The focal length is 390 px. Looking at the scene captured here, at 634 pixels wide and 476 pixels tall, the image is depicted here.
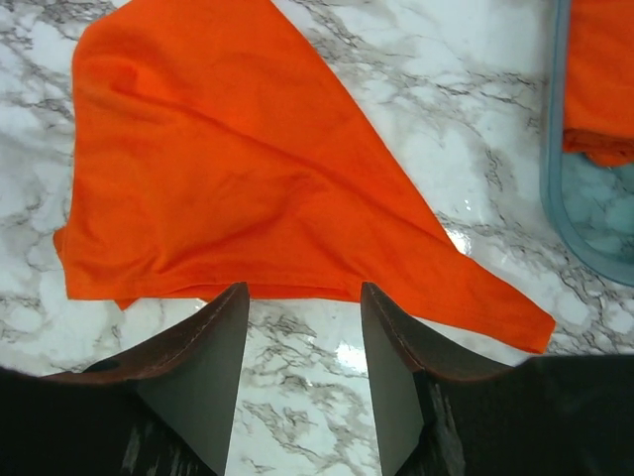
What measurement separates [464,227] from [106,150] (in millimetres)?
336

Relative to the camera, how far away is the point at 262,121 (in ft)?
1.141

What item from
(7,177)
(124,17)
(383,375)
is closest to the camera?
(383,375)

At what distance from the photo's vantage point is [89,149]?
1.148 ft

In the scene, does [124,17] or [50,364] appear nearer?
[124,17]

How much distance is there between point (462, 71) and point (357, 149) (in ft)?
0.399

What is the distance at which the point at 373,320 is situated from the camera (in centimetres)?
11.9

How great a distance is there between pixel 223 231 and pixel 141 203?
0.256ft

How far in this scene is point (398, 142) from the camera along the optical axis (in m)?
0.364

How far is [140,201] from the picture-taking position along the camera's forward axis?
0.347 m

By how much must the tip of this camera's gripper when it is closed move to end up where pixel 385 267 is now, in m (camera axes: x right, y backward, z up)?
(0.066, -0.206, -0.005)

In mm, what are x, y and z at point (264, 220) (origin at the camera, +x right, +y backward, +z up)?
(-49, -353, 18)

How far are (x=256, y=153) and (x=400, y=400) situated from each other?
0.294m

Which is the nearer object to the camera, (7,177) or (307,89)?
(307,89)

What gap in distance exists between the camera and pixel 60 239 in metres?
0.370

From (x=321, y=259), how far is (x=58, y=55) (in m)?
0.333

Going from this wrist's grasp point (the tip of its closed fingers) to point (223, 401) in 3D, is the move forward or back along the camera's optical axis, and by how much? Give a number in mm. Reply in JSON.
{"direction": "back", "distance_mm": 38}

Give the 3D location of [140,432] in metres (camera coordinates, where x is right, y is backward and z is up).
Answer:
(-0.029, -0.061, -0.031)

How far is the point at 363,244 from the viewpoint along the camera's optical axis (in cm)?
35.1

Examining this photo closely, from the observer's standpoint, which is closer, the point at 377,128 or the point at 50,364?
the point at 377,128

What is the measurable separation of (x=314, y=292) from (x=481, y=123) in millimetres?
221

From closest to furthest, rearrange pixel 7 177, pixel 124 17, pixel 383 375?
pixel 383 375
pixel 124 17
pixel 7 177

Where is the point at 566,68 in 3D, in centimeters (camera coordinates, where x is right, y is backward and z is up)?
(19.4, -30.3, 13.5)

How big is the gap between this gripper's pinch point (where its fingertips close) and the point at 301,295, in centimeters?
22.2

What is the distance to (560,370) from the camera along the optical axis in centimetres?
3.3

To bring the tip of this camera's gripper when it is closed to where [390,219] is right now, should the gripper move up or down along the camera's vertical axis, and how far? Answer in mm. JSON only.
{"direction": "up", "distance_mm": 38}

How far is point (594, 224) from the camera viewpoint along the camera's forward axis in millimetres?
354
